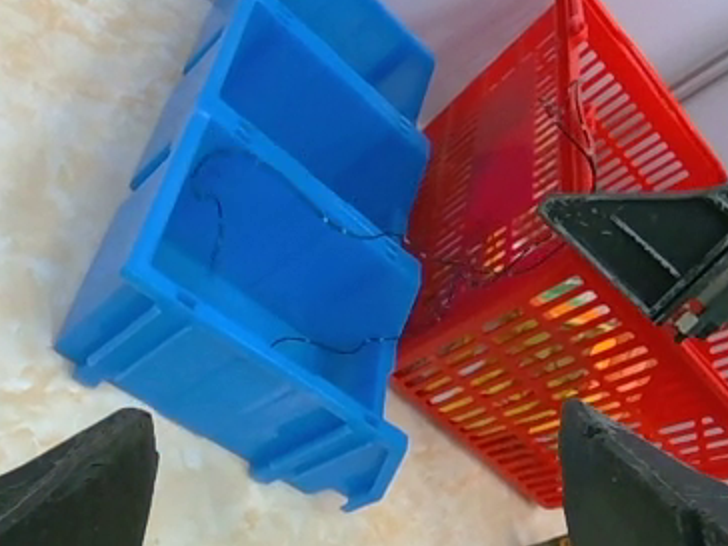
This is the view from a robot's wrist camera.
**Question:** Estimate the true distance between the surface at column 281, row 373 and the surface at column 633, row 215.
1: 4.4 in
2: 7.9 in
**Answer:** 2

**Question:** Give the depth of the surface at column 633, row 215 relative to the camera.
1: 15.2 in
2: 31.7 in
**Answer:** 1

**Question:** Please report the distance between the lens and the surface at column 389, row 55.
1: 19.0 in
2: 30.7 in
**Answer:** 2

